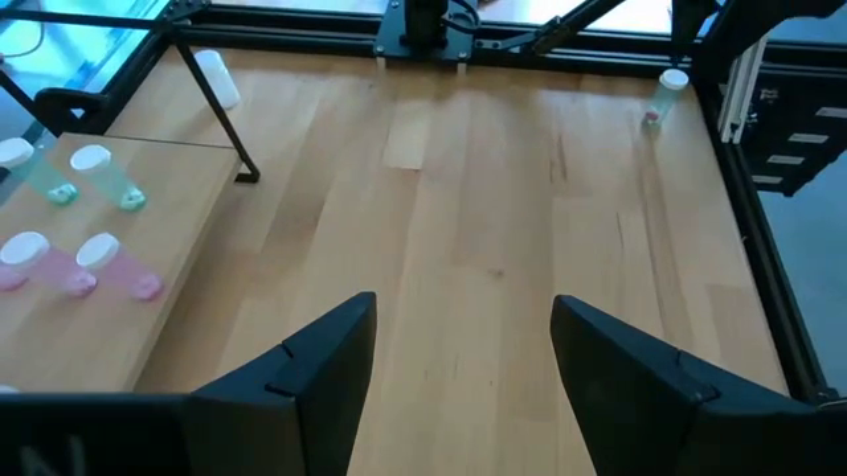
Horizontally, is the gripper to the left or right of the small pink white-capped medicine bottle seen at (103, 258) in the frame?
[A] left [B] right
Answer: [B]
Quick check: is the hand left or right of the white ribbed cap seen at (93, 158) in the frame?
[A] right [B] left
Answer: [A]
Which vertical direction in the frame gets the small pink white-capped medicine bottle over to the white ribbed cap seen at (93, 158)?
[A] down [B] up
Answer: [B]
